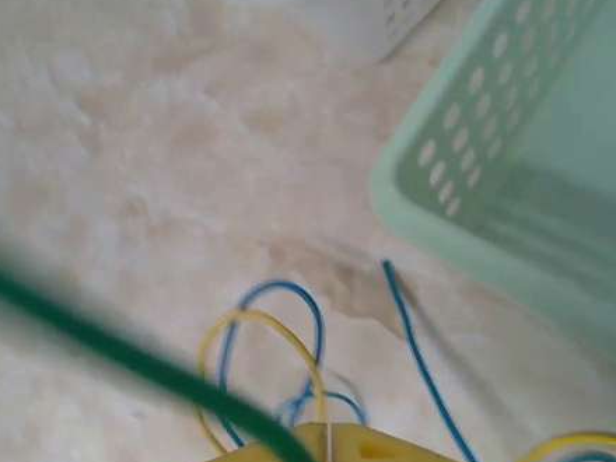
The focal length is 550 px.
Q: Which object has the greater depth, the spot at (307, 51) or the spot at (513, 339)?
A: spot at (307, 51)
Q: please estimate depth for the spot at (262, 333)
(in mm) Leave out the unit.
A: 253
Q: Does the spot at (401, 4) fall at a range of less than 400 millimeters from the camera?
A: Yes.
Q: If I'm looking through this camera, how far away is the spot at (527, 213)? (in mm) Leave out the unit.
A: 223
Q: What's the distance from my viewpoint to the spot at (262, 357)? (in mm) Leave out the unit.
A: 249
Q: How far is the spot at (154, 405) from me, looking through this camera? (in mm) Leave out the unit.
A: 261
